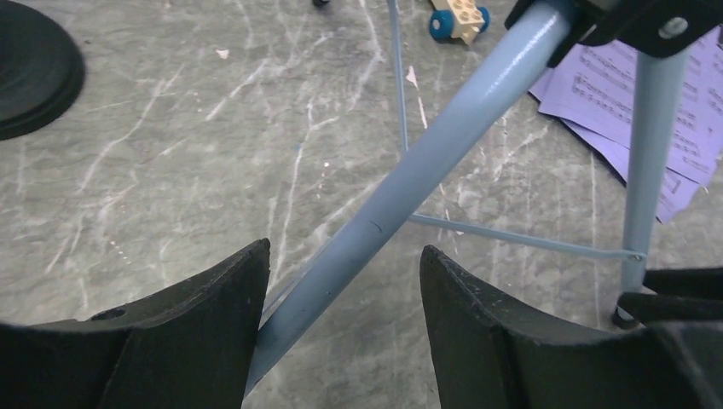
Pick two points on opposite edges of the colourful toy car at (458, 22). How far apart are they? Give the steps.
Physical size ≈ 6.2 cm
Edges: (429, 22), (488, 22)
Size in the image = 488 − 429 = 59 px
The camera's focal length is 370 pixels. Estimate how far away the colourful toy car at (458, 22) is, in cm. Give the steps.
Depth = focal length × physical size / size in the image = 370 × 6.2 / 59 = 38.9 cm
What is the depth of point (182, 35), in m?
0.317
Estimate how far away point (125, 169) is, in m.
0.266
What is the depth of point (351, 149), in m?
0.319
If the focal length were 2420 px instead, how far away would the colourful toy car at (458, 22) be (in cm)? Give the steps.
Depth = focal length × physical size / size in the image = 2420 × 6.2 / 59 = 254.3 cm
